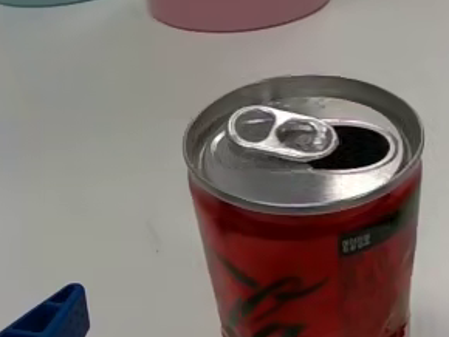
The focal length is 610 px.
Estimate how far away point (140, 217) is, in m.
0.27
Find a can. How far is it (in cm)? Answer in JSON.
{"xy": [307, 220], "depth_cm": 11.3}
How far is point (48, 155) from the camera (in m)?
0.31
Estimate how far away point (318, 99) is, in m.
0.15
